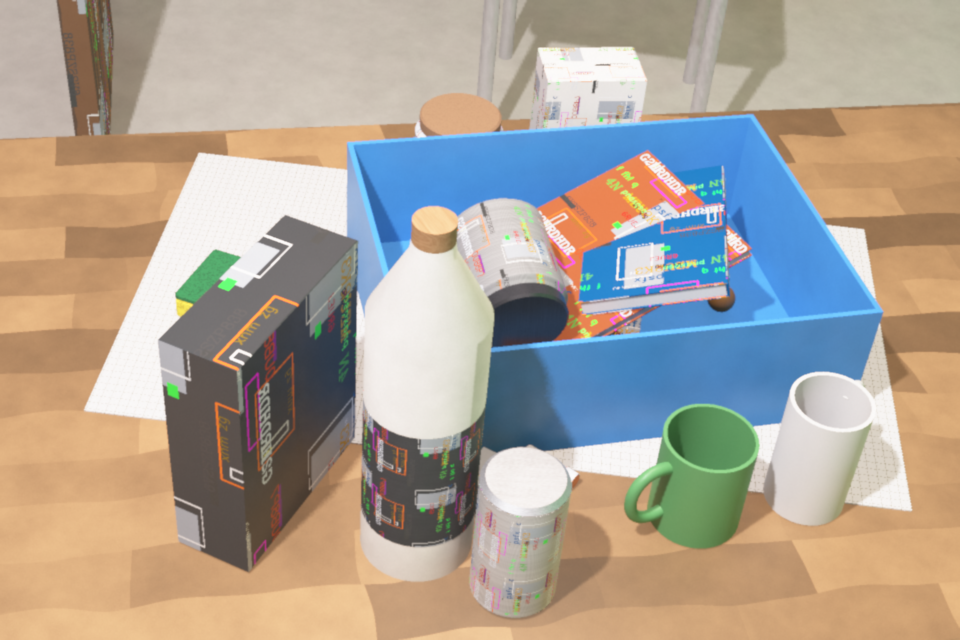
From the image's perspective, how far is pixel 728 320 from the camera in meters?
1.349

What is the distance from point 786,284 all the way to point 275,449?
0.547 metres

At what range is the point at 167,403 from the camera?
100.8cm

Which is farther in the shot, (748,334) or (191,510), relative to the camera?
(748,334)

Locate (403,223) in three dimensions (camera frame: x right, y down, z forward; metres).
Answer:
(-0.074, -0.093, 1.392)

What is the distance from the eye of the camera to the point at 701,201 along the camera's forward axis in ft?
4.292

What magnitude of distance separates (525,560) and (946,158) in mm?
823

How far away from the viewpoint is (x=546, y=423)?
118.5 centimetres

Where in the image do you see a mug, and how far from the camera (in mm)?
(816, 450), 1112 mm

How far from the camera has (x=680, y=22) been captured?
312.0 centimetres

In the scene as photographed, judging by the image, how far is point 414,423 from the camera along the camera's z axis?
98.5 cm

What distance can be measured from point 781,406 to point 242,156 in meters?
0.624

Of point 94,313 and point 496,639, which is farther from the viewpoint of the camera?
point 94,313

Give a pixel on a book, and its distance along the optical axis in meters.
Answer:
(664, 256), 1.256 meters

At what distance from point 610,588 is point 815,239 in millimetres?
389

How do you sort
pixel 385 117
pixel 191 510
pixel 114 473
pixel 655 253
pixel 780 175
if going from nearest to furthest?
pixel 191 510, pixel 114 473, pixel 655 253, pixel 780 175, pixel 385 117

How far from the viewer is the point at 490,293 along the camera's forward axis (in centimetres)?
117.0

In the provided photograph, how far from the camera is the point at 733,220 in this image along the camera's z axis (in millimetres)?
1467

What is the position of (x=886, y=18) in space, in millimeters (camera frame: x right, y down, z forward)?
(904, -671, 3198)
